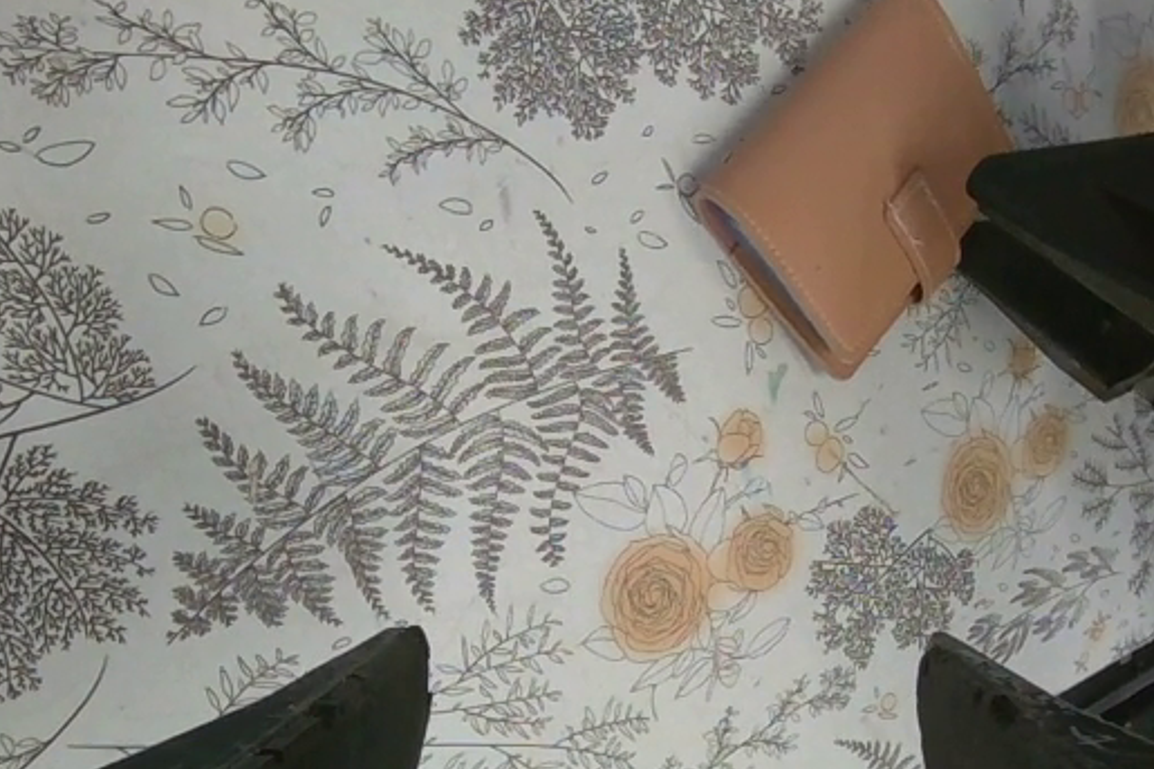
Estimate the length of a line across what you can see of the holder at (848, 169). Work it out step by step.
True size ≈ 7.8 cm
Edge pixels: (790, 88), (958, 256)
Apparent size = √((958 - 790)² + (256 - 88)²) = 238 px
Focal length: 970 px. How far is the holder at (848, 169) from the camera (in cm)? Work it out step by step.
Depth = focal length × true size / apparent size = 970 × 7.8 / 238 = 31.8 cm
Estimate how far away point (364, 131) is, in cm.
23.7
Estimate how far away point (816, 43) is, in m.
0.304
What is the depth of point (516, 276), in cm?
26.4
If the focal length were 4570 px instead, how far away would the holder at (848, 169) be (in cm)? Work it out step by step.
Depth = focal length × true size / apparent size = 4570 × 7.8 / 238 = 149.8 cm
